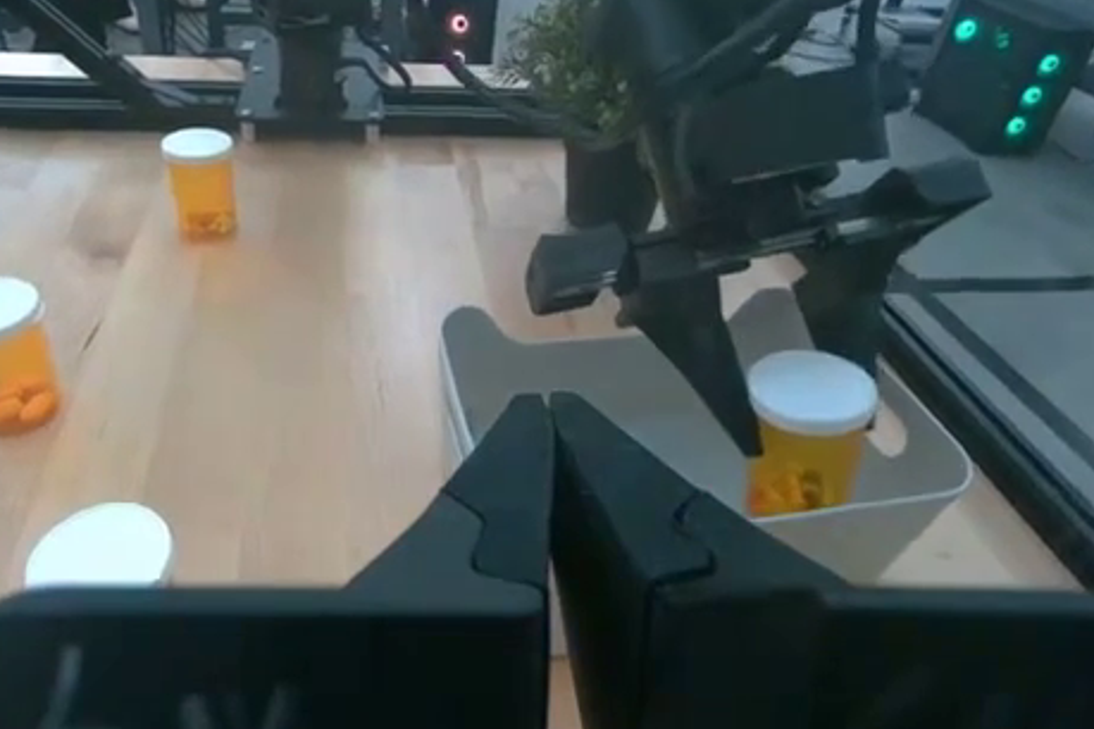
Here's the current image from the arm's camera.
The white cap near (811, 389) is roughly 1.8 inches across.
